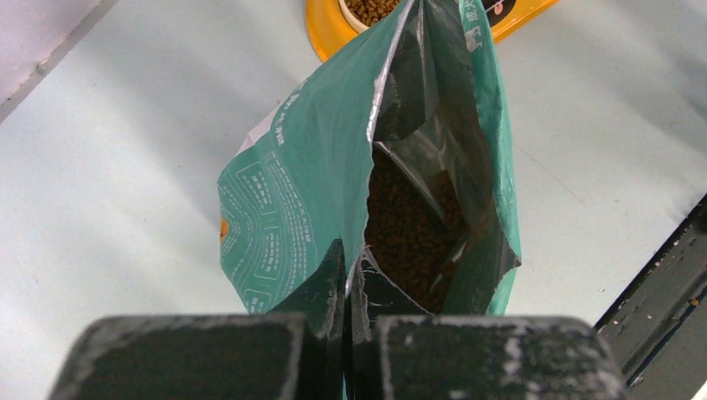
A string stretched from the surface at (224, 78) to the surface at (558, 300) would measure 0.481 meters.
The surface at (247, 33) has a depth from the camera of 0.466 meters.
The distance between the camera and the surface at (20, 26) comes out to 0.437 meters.
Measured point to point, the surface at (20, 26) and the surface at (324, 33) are 0.357 meters apart.
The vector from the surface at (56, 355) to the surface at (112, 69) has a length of 0.355 meters.
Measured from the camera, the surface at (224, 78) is 0.462 meters away.
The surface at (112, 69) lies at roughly 0.469 meters from the camera.
